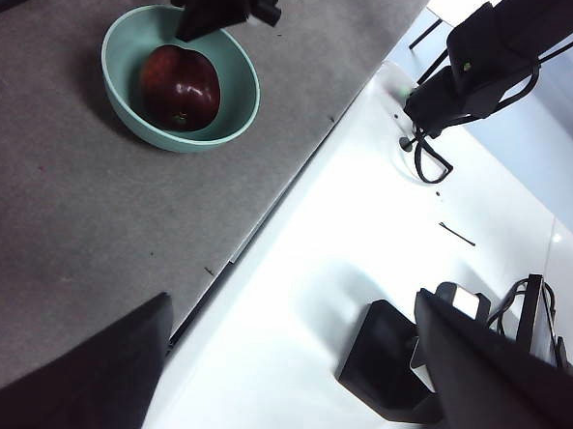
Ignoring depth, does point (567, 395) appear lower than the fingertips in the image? Yes
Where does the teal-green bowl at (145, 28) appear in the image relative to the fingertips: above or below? Above
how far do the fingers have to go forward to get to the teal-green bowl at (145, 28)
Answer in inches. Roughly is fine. 11 in
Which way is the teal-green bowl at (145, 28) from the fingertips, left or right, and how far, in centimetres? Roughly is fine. Left by 12 cm
